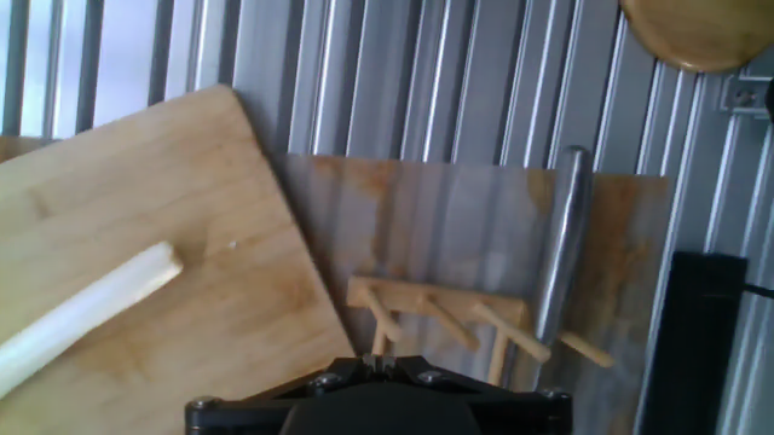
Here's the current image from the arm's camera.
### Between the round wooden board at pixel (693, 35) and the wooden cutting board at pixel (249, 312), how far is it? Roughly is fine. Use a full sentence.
The wooden cutting board at pixel (249, 312) and the round wooden board at pixel (693, 35) sit about 39cm from each other.

